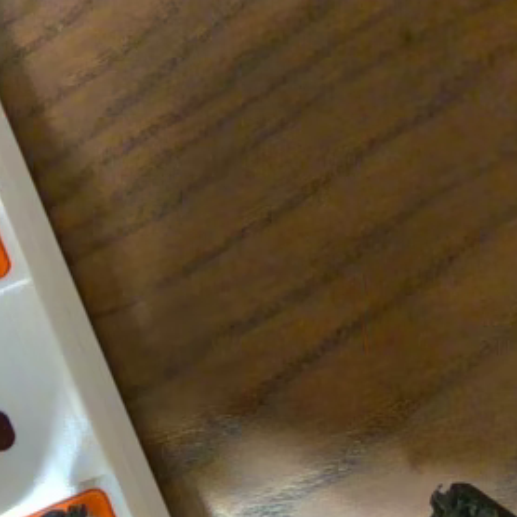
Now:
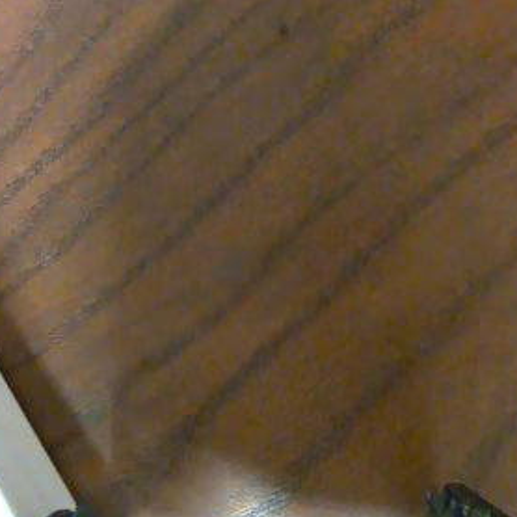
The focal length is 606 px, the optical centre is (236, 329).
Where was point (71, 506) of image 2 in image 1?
[141, 452]
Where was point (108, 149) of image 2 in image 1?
[226, 122]
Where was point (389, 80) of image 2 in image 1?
[499, 98]
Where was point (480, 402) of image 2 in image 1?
out of view
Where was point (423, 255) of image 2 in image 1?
[506, 261]
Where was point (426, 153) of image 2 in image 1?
out of view
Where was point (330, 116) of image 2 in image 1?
[439, 122]
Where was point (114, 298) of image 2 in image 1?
[210, 262]
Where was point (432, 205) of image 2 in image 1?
out of view
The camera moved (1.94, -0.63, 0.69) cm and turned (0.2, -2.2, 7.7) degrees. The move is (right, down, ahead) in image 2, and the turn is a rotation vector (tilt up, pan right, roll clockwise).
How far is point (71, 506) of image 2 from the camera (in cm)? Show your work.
Match in image 1: (141, 452)
Lens distortion: small
With the camera's turn undone = (141, 452) rotated by (-0.2, 2.2, -7.7) degrees = (182, 464)
Disparity in x = 182 - 71 = 111 px
Pixels from centre = 182 - 236 = -54 px
Depth = (focal length · move right - pixels from centre · move ahead) / disparity = (606 · 1.94 - (-54) · 0.69) / 111 = (1175.64 - (-37.26)) / 111 = 1212.9 / 111 = 10.9 cm
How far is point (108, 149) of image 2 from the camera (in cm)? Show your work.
Match in image 1: (226, 122)
Lens distortion: small
With the camera's turn undone = (226, 122) rotated by (-0.2, 2.2, -7.7) degrees = (222, 126)
Disparity in x = 222 - 108 = 114 px
Pixels from centre = 222 - 236 = -14 px
Depth = (focal length · move right - pixels from centre · move ahead) / disparity = (606 · 1.94 - (-14) · 0.69) / 114 = (1175.64 - (-9.66)) / 114 = 1185.3 / 114 = 10.4 cm
